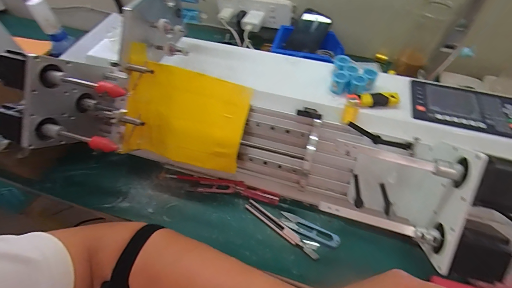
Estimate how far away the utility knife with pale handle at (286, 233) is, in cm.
41.6
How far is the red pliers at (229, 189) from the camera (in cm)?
45.5
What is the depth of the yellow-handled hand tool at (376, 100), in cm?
40.8
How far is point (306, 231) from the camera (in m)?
0.415
